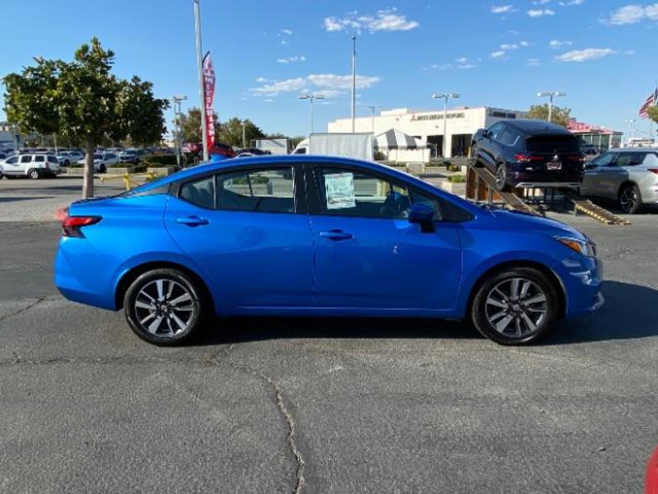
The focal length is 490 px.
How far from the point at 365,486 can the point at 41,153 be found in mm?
40102

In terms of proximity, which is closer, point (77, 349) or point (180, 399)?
point (180, 399)

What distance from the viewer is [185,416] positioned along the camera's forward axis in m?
3.13

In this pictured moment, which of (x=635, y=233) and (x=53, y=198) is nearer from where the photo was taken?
(x=635, y=233)

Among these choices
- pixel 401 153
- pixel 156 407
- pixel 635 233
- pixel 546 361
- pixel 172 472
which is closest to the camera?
pixel 172 472

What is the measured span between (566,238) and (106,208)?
12.8 ft

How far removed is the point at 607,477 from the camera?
8.30 ft

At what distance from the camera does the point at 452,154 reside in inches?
3140

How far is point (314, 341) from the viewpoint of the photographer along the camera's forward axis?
4.34 metres

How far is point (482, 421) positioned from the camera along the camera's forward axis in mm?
3074

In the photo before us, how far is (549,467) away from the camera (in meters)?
2.62

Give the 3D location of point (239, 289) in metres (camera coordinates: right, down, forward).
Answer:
(-0.75, 0.36, 4.12)

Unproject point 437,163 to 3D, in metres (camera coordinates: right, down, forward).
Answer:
(9.20, -7.07, 41.69)

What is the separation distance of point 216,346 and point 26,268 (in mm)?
4736

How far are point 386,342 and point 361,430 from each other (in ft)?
4.62

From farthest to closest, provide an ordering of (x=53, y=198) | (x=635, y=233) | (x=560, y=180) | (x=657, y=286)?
(x=53, y=198) > (x=560, y=180) > (x=635, y=233) > (x=657, y=286)

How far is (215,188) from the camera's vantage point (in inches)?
165

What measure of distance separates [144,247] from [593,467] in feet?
11.4

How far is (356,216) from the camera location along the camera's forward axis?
405 cm

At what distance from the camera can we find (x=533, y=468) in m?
2.61

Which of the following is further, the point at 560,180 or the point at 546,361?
the point at 560,180

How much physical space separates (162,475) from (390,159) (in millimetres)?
52845

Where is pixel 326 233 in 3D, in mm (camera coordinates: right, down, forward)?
(-20, -113, 3982)
